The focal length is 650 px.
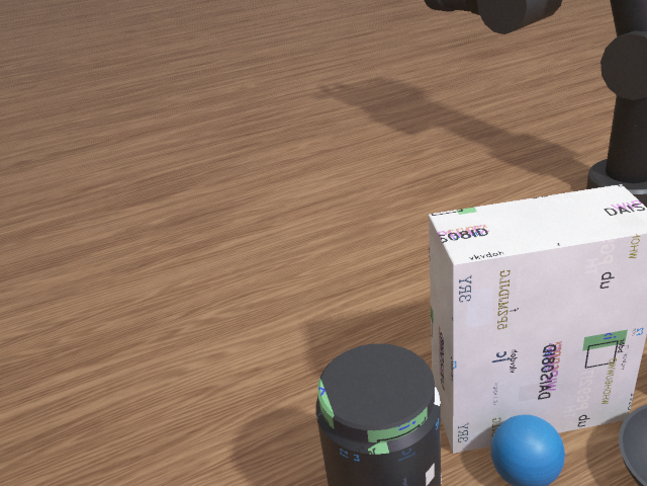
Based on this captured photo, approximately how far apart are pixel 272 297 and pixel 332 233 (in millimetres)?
143

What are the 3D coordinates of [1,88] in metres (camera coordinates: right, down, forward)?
(-0.721, -0.346, 1.501)

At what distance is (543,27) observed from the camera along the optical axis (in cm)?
149.7

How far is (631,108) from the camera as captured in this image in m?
0.759

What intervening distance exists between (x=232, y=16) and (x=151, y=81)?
1.694ft

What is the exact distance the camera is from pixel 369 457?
1.333 feet

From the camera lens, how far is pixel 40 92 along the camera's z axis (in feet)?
4.758

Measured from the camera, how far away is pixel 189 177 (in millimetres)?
1030

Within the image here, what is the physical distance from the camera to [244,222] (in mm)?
898

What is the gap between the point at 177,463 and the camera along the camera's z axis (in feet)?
1.869

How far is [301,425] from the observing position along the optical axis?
0.587m

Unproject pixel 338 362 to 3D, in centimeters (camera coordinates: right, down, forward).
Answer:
(1.0, 8.3, 44.7)

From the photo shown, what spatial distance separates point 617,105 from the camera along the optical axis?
0.778 m

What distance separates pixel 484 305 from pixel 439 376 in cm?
11.7

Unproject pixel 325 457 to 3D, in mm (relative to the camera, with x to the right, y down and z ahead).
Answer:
(1, 147, 447)
